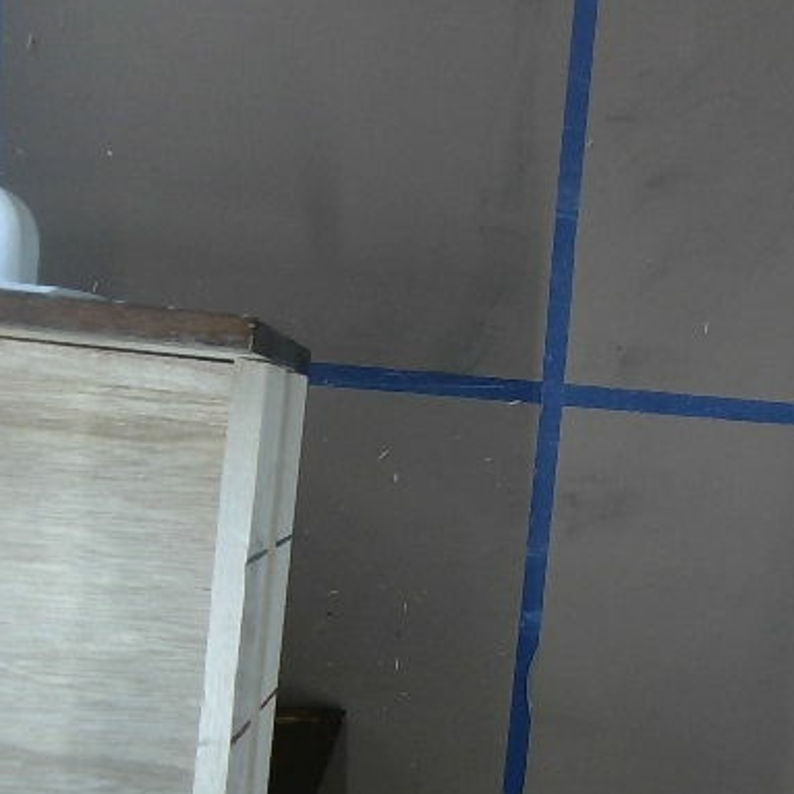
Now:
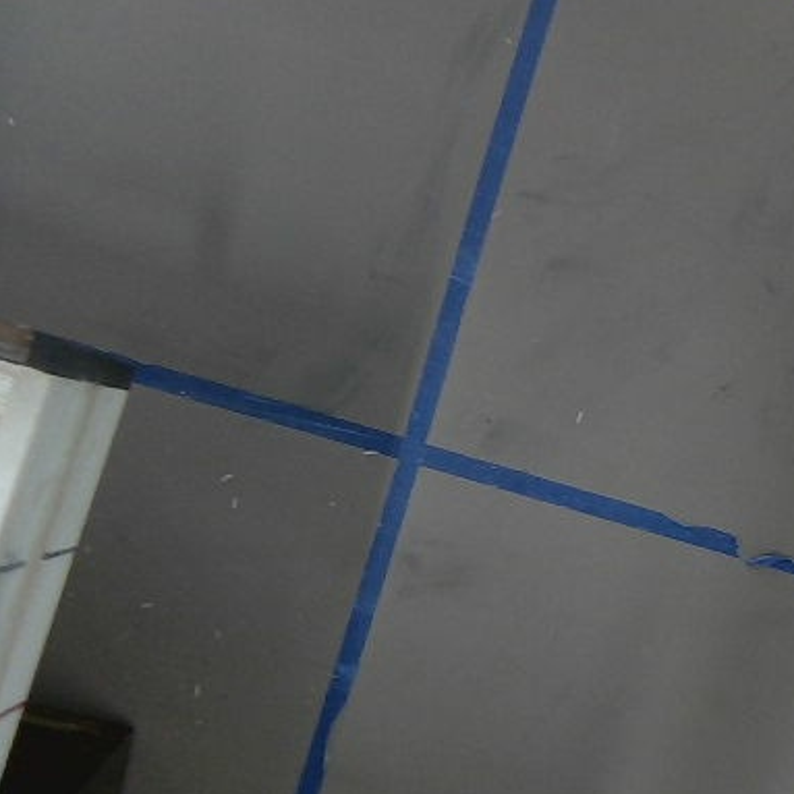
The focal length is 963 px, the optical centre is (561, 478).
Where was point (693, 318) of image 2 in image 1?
out of view
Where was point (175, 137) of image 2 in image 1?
[269, 137]
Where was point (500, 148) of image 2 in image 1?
[581, 78]
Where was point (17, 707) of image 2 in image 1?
[274, 693]
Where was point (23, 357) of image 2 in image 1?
[248, 346]
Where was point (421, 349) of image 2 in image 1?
[543, 292]
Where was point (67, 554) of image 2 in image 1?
[288, 541]
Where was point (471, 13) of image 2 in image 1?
out of view
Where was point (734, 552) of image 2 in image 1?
out of view
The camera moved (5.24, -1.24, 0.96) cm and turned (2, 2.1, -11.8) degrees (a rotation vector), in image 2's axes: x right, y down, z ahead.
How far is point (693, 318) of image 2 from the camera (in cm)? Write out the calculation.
Match in image 1: out of view, so can't triangulate
Estimated depth ≈ 42.2 cm
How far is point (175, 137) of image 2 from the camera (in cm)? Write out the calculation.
Match in image 1: (269, 137)
Lens distortion: small
With the camera's turn undone = (269, 137) rotated by (-2, -2.1, 11.8) degrees = (307, 115)
Shift in x = 307 − 175 = 132 px
Pixels from centre = 307 − 561 = -254 px
Depth = (focal length × move right − pixels from centre × move ahead) ÷ shift = (963 × 5.24 − (-254) × 0.96) ÷ 132 = (5046.12 − (-243.84)) ÷ 132 = 5289.96 ÷ 132 = 40.1 cm
